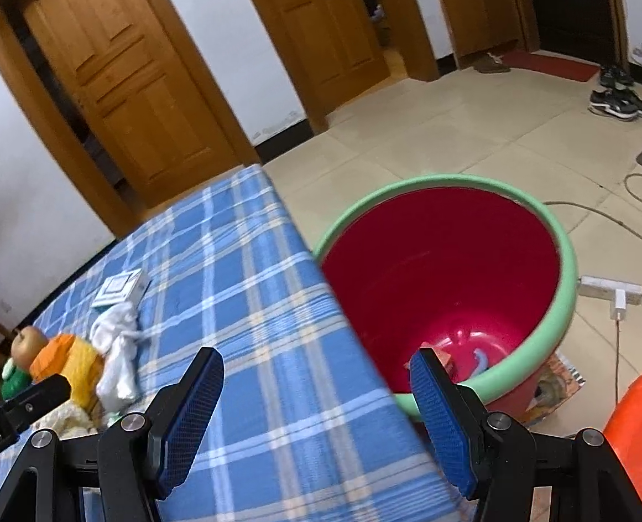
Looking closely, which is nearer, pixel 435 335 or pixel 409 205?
pixel 409 205

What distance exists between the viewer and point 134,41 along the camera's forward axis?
1449 mm

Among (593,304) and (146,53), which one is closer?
(593,304)

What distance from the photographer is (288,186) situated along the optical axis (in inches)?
64.21

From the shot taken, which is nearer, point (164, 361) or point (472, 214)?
point (164, 361)

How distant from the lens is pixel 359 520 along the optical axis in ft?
0.455

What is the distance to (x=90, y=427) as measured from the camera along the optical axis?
213mm

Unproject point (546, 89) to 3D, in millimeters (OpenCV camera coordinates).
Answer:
(1271, -969, 1436)

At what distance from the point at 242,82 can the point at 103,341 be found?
1.706 m

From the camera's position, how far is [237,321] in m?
0.279

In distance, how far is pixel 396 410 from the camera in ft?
0.589

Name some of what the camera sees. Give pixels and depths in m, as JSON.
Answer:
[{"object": "bin", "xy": [568, 295], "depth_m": 0.180}, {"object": "table", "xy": [272, 439], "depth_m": 0.192}]

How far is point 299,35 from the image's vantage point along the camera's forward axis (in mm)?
1801

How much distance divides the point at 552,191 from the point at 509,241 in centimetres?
88.5

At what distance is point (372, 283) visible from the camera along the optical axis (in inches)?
15.71

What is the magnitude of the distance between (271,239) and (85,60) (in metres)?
2.151

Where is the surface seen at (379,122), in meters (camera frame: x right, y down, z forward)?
(0.324, -0.765, 1.766)

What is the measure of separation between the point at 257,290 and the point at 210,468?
0.156m
